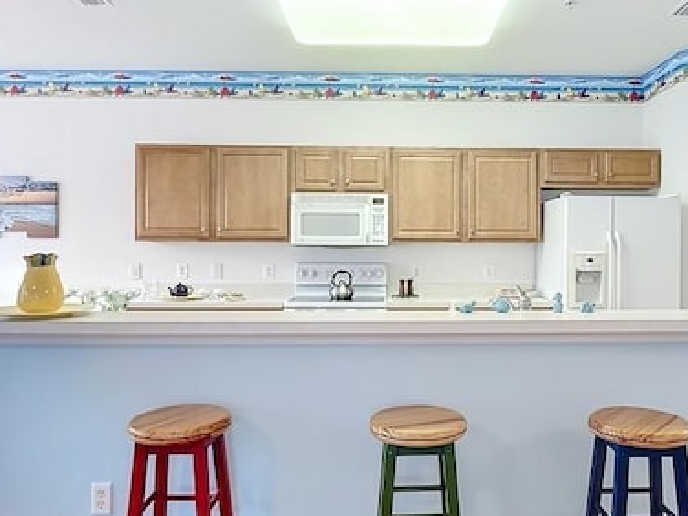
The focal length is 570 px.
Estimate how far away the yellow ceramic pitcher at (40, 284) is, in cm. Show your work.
Endpoints: (40, 252), (40, 315)
Real size ≈ 21.3 cm
Size in pixels = 315 - 252 = 63 px
Distance from the camera = focal length · real size / size in pixels = 570 · 21.3 / 63 = 192.7 cm
